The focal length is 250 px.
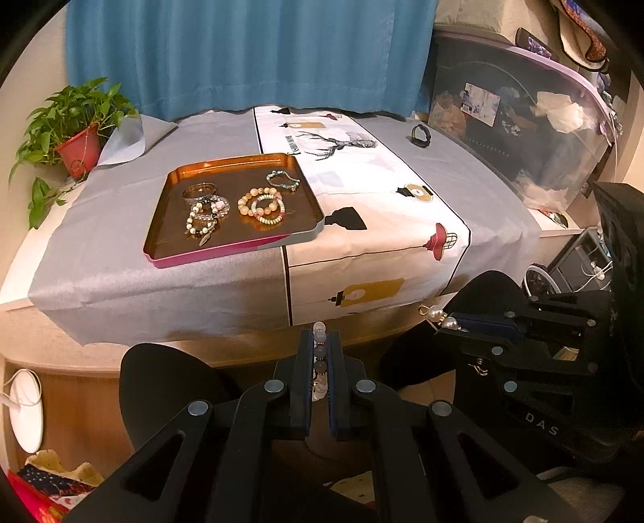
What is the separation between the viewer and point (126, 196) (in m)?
0.369

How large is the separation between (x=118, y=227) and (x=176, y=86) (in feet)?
1.798

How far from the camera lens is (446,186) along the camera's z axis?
0.472 m

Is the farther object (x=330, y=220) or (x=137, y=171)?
(x=137, y=171)

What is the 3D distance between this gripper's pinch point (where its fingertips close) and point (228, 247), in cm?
20.0

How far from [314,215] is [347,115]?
2.017ft

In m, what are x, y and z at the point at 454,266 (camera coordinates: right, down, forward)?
(0.254, -0.013, 0.424)

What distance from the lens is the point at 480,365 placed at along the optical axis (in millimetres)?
117

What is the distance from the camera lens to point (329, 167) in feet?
1.507

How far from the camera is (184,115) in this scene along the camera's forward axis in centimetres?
61.5

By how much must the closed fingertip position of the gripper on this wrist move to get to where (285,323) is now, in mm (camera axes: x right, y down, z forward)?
(-62, 54, 300)

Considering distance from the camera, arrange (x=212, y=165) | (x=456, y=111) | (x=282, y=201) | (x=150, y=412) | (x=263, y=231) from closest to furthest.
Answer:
(x=150, y=412), (x=263, y=231), (x=282, y=201), (x=212, y=165), (x=456, y=111)

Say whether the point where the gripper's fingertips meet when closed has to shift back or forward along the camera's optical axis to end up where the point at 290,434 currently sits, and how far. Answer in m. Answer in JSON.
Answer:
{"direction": "back", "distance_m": 0.069}

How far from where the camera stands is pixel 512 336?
0.117 meters

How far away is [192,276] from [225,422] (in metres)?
0.265

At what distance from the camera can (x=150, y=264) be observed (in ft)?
0.896

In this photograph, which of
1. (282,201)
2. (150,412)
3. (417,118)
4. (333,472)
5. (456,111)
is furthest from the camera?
(417,118)

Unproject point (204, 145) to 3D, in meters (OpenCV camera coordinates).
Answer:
(-0.289, -0.317, 0.510)

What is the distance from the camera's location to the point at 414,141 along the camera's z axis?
62.7 centimetres

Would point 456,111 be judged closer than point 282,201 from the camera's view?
No

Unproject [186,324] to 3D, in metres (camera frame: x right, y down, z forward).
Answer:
(-0.219, 0.085, 0.360)

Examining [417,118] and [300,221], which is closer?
[300,221]

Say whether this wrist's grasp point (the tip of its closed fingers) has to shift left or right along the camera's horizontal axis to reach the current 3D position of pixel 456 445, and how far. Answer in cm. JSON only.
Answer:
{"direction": "right", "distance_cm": 3.5}

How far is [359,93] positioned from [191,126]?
0.555m

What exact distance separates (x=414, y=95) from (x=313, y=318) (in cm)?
83.9

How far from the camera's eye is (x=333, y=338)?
4.32 inches

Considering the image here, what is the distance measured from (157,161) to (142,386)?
1.696 ft
